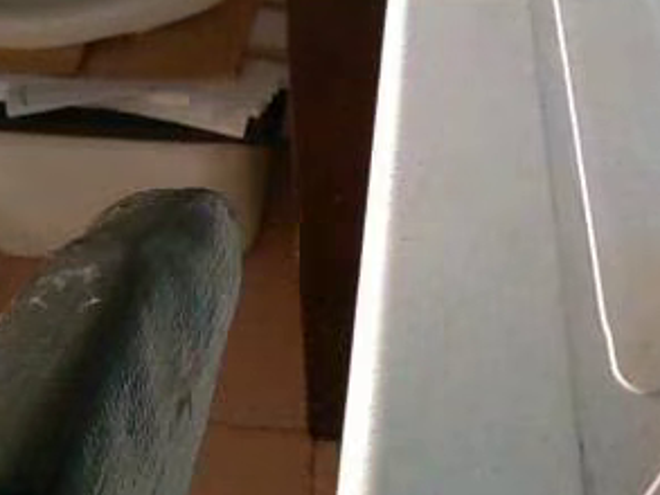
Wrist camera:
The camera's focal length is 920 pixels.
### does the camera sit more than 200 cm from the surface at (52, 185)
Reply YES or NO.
NO

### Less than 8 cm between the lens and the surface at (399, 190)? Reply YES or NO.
NO

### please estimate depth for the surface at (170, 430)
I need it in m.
approx. 0.086 m

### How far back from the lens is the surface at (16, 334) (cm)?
approx. 7.3 cm

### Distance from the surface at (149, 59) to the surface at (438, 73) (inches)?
approx. 28.3 in

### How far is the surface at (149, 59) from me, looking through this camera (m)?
approx. 0.847 m

